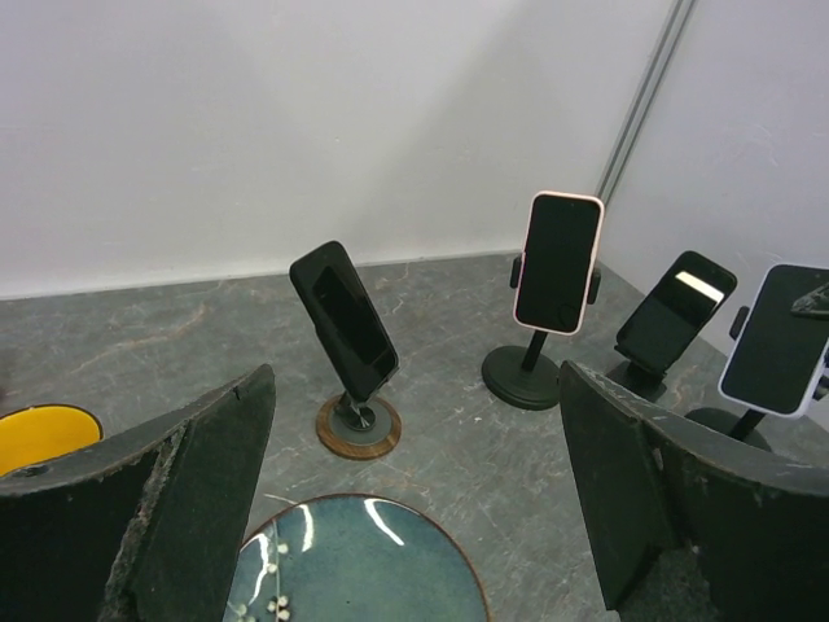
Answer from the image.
Operator: The stand seen at <358, 430> remains still. In the picture, must the black phone seen at <332, 292> travel down or up to get to it?
Robot: down
Operator: which way should the gripper go, right or left, to line up with the glossy teal plate seen at <358, 557>?
Robot: left
Operator: Is the black phone seen at <332, 292> down or up from the glossy teal plate seen at <358, 557> as it appears in the image?
Robot: up
